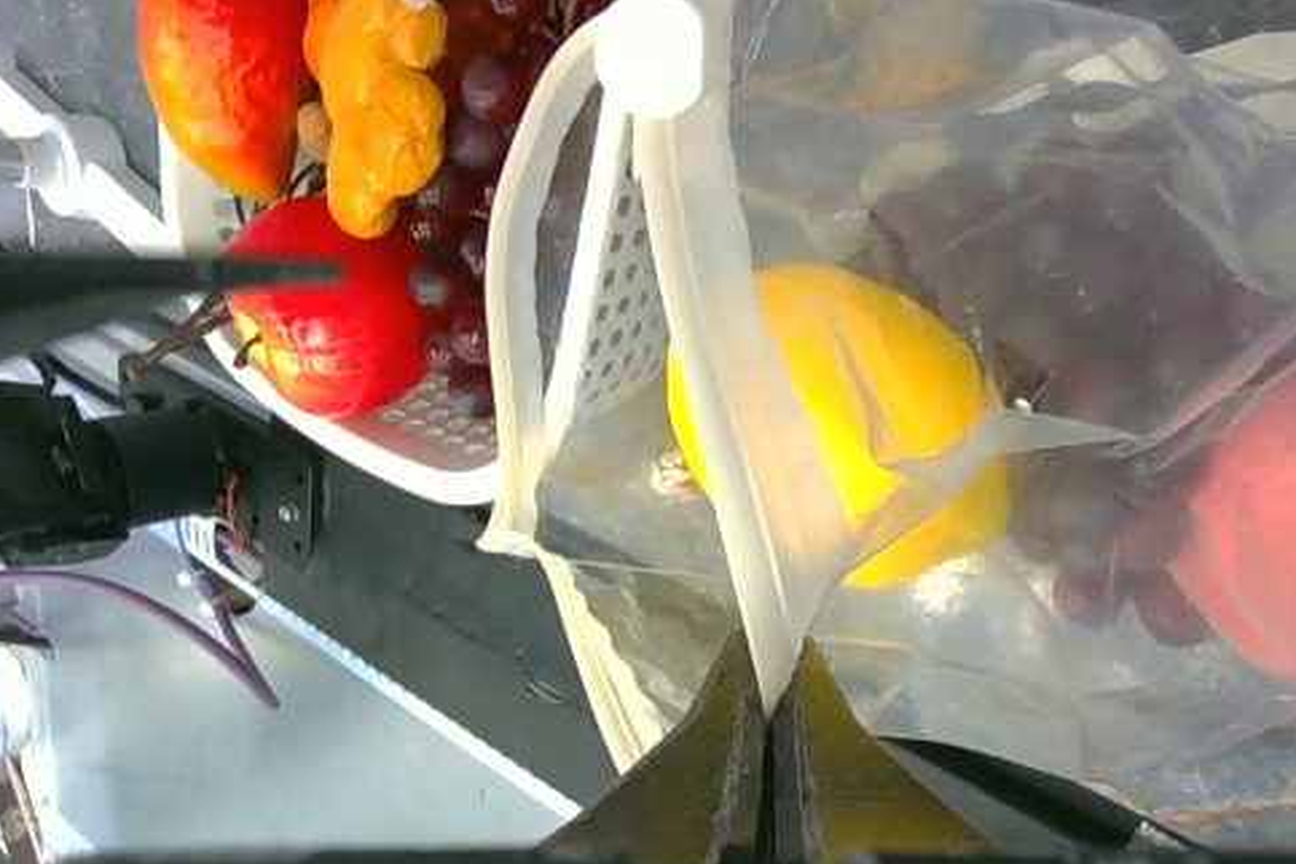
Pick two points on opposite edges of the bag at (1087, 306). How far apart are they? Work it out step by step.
Real span ≈ 23.7 cm
Endpoints: (1064, 773), (1103, 14)
Span in the image = √((1103 − 1064)² + (773 − 14)²) = 760 px
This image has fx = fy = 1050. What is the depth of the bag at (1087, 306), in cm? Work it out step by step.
Depth = focal length × real span / span in the image = 1050 × 23.7 / 760 = 32.7 cm
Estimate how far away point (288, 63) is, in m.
0.386
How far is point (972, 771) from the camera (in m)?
0.379
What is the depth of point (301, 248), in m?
0.353
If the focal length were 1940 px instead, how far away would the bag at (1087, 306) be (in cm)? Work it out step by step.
Depth = focal length × real span / span in the image = 1940 × 23.7 / 760 = 60.5 cm
